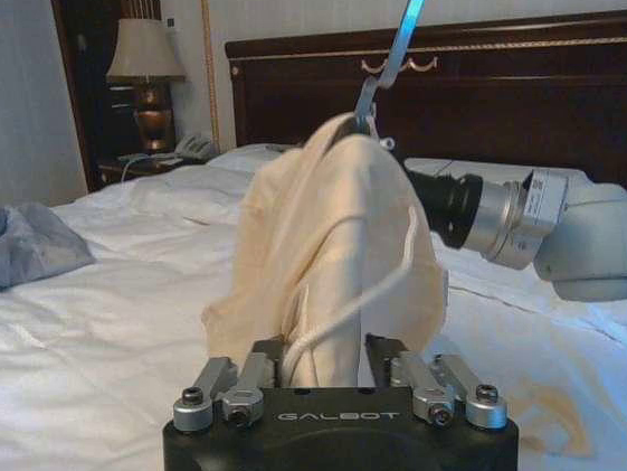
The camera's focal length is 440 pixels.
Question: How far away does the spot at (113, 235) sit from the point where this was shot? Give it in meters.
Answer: Maybe 1.255 m.

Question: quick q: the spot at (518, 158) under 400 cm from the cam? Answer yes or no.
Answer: Yes

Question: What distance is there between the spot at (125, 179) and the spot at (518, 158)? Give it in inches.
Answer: It comes to 74.4 in.

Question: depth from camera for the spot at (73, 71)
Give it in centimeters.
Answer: 325.2 cm from the camera.

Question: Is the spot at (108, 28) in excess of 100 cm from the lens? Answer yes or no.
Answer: Yes

